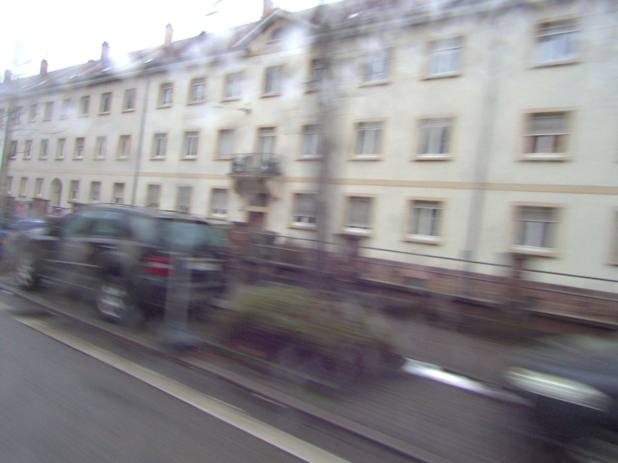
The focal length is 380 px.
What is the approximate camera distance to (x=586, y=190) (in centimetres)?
1167

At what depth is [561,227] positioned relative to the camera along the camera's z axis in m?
12.0

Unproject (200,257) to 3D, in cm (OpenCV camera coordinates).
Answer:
(-170, 40, 600)

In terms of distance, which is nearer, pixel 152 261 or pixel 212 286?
pixel 152 261

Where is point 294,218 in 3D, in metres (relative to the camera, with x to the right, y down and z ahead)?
(-0.64, -0.58, 17.54)

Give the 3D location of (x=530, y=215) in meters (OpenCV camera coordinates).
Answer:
(7.36, -0.53, 12.58)

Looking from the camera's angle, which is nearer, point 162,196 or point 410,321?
point 410,321

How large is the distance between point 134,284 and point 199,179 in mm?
16154

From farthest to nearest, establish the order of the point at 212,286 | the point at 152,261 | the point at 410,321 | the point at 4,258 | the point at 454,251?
the point at 454,251, the point at 4,258, the point at 410,321, the point at 212,286, the point at 152,261

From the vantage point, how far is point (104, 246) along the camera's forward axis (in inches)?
232

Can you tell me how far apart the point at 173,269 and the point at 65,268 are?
7.38 ft

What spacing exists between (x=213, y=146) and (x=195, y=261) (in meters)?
15.6

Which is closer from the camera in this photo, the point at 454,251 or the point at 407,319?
the point at 407,319

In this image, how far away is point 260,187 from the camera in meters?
18.6

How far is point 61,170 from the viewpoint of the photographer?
94.8ft

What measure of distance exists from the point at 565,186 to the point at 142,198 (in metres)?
21.5

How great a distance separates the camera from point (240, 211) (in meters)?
19.1

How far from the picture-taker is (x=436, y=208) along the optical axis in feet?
46.7

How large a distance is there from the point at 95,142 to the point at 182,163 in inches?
370

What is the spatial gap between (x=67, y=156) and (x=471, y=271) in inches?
1141

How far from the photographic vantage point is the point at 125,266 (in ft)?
18.4

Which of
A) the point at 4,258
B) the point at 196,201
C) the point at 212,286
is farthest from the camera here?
the point at 196,201

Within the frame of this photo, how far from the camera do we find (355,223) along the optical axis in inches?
626
